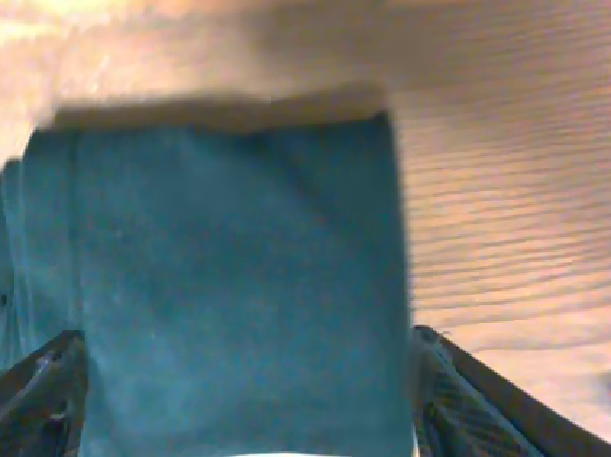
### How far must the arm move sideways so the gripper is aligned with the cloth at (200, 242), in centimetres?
Left: 1.8 cm

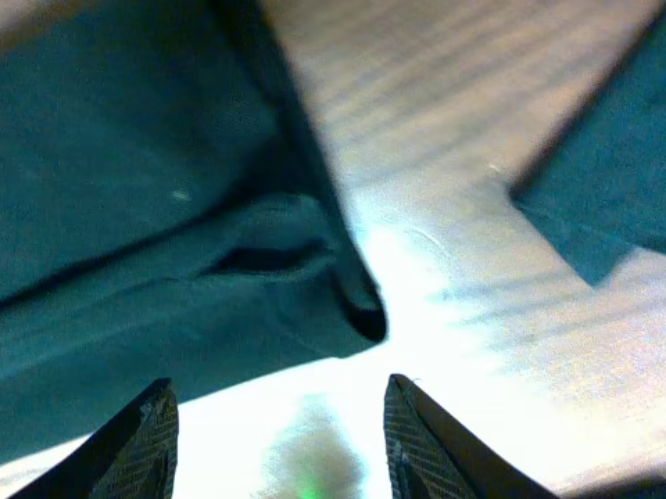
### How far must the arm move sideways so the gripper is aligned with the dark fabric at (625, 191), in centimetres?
Right: 12.5 cm

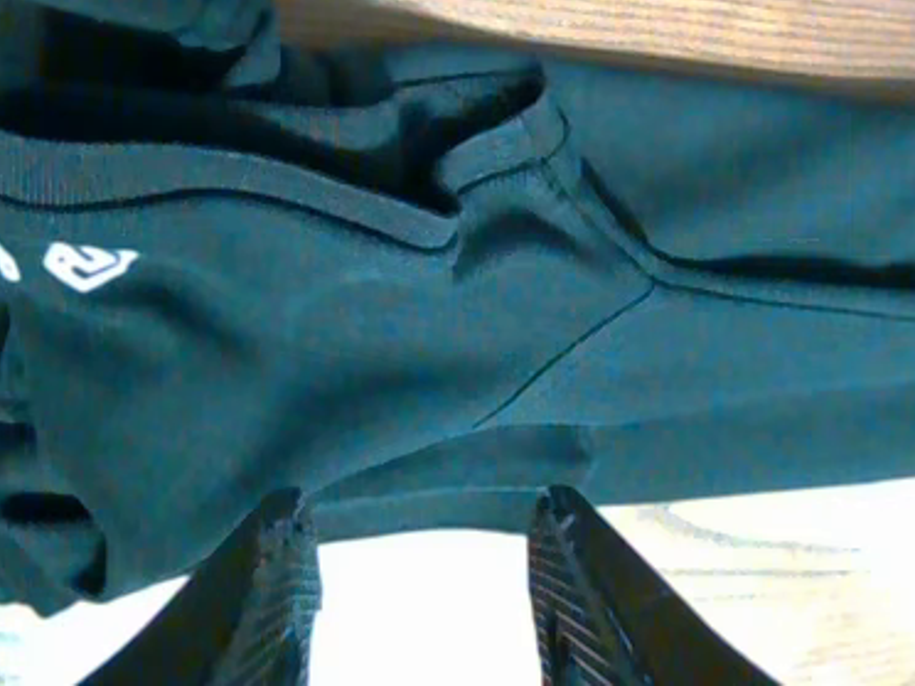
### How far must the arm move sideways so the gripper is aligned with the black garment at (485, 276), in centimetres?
Right: 1.7 cm

